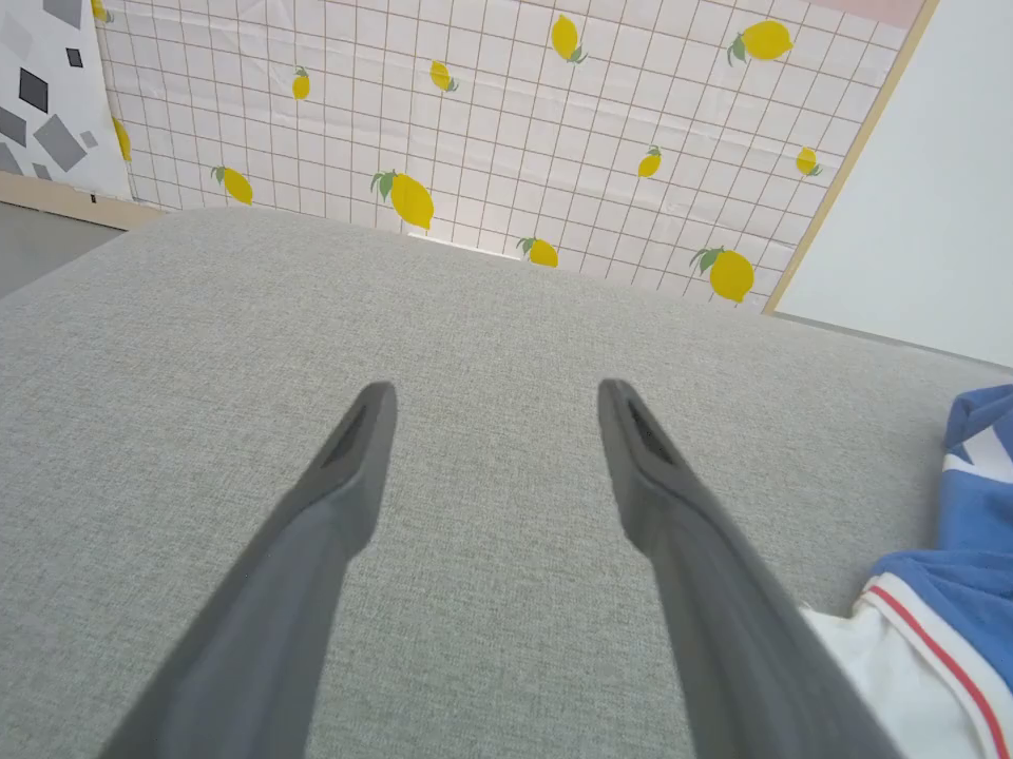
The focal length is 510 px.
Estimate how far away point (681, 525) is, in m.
0.070
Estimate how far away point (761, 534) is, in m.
0.219
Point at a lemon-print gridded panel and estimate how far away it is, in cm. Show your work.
Pixel: (478, 128)
Edge pixels: (132, 154), (855, 154)
Apparent size = 855 - 132 = 723 px
True size ≈ 123.3 cm
Depth = focal length · true size / apparent size = 510 · 123.3 / 723 = 87.0 cm
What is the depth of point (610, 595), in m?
0.189
